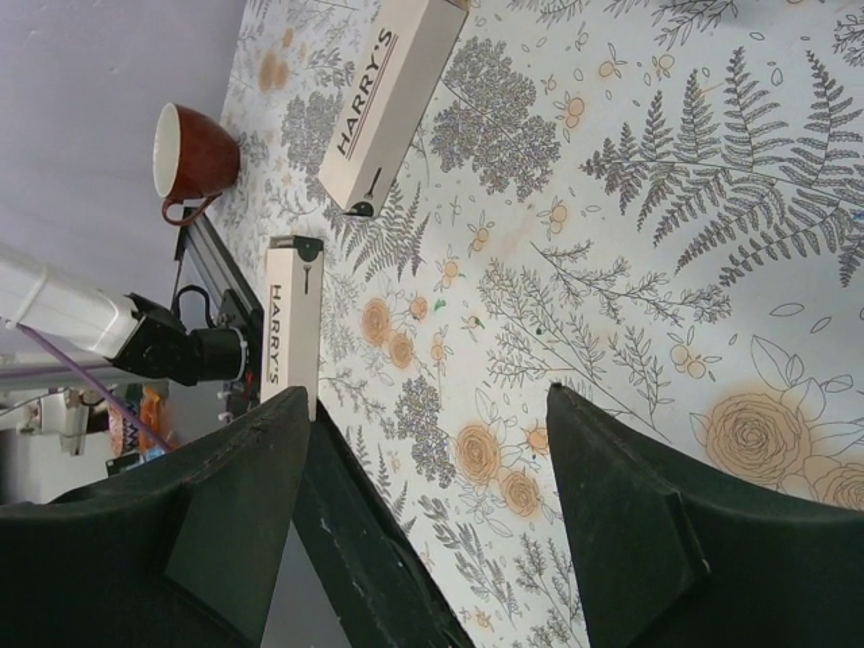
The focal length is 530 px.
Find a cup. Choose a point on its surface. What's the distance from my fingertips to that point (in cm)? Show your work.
Where the fingertips would meet: pixel (427, 398), depth ≈ 14.9 cm
Cup: pixel (196, 155), depth ≈ 61.7 cm
Ahead = object depth - fingertip depth = 61.7 - 14.9 = 46.8 cm
Right of the fingertips ≈ -27.5 cm
Down from the fingertips ≈ -22.3 cm
Straight-line distance = √(ahead² + right² + down²) = √(46.8² + (-27.5)² + (-22.3)²) = 58.7 cm
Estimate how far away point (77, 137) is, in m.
0.680
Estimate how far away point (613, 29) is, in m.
0.281
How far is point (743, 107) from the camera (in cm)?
23.4
